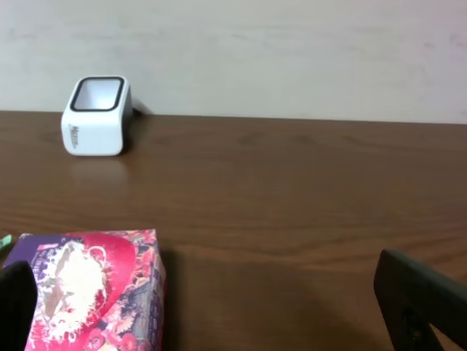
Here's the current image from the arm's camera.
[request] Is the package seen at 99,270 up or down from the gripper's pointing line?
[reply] down
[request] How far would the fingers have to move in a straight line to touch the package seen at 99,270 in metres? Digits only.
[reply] 0.166
